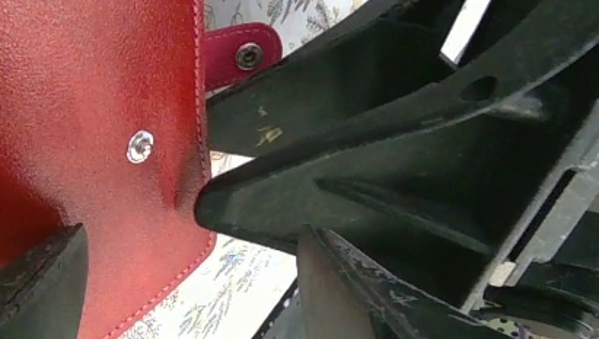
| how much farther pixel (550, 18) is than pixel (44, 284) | 5.0 cm |
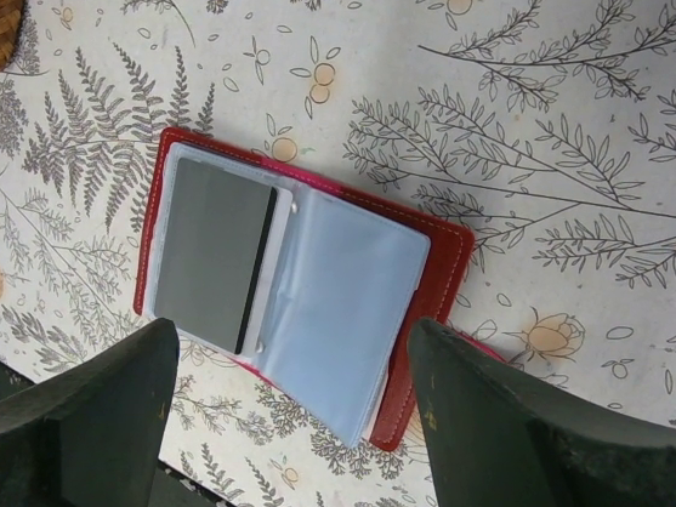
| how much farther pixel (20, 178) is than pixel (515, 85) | 12.7 cm |
